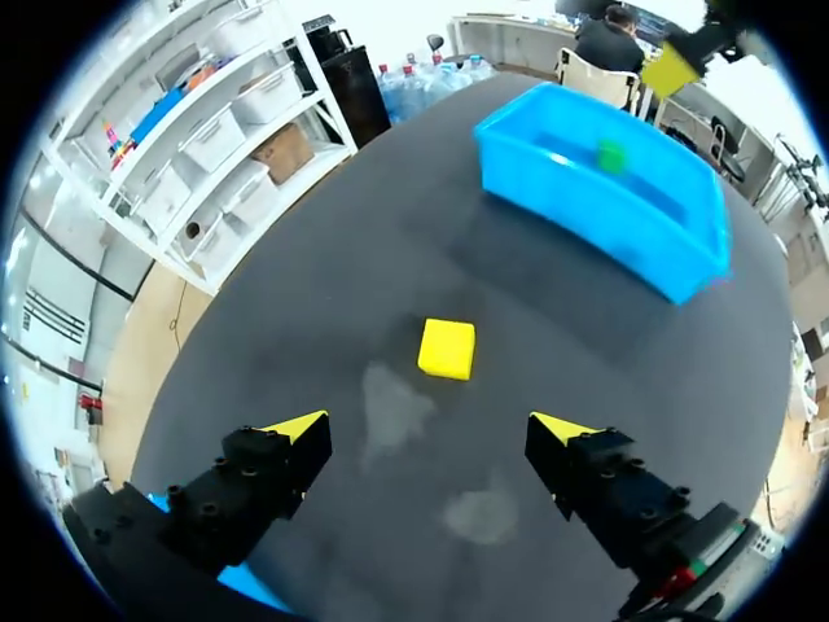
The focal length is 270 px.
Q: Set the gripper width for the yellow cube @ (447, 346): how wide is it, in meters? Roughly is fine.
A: 0.03 m
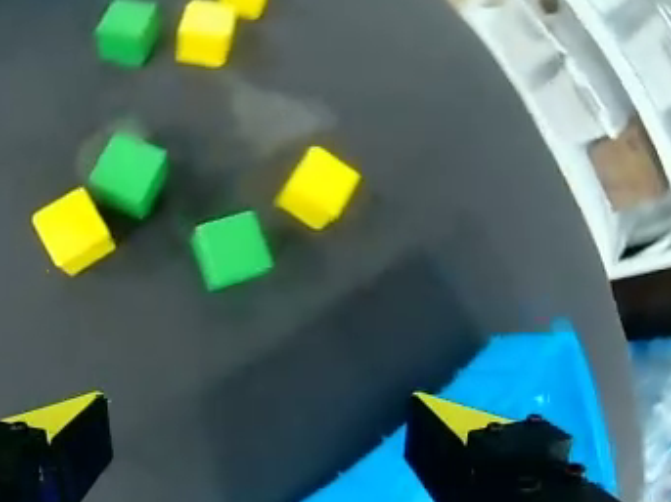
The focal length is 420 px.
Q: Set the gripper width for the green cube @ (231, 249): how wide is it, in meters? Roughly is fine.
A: 0.03 m
